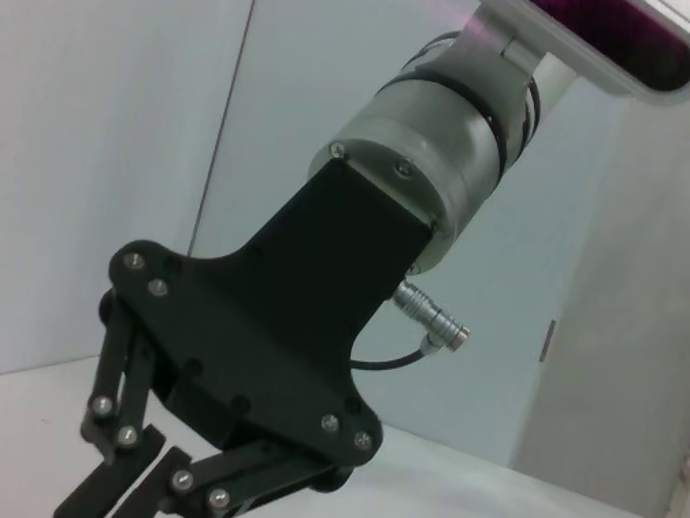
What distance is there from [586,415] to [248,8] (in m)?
1.229

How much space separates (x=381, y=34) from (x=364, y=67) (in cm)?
3.5

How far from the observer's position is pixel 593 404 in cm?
175.1

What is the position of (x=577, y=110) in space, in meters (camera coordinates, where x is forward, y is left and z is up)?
(0.784, -0.217, 0.139)

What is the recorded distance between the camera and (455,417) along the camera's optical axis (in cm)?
81.7

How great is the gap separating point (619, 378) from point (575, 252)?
1.046m

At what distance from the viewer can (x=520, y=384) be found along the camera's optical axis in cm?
80.6

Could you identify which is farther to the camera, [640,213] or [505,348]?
[640,213]

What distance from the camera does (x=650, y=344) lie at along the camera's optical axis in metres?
1.737

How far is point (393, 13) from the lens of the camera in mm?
826

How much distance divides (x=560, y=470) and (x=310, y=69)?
122.6cm

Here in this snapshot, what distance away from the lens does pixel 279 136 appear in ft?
2.820

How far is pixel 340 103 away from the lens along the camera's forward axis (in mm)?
841

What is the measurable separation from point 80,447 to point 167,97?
13.34 inches

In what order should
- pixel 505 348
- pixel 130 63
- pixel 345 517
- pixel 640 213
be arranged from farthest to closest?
1. pixel 640 213
2. pixel 505 348
3. pixel 130 63
4. pixel 345 517

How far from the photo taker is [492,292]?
805mm

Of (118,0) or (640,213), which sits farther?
(640,213)

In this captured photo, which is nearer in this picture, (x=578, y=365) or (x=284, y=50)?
(x=284, y=50)

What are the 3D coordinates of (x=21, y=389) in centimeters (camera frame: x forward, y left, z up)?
(64.5, 24.8, -10.1)

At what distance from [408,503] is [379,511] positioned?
0.130 feet

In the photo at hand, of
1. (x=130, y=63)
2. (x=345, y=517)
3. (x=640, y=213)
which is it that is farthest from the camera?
(x=640, y=213)

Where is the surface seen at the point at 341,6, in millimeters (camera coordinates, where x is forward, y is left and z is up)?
(840, 3, 251)

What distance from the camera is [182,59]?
77.2 cm
